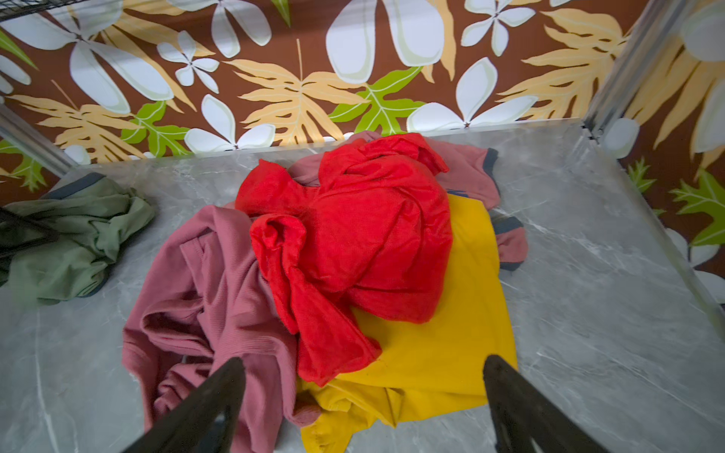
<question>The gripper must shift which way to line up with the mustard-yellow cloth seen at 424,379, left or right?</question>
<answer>For the mustard-yellow cloth seen at 424,379, it's right.</answer>
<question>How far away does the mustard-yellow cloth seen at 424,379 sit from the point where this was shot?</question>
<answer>That's 24.5 cm.</answer>
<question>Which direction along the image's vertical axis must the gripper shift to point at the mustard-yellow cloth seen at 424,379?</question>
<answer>Down, in the image.</answer>
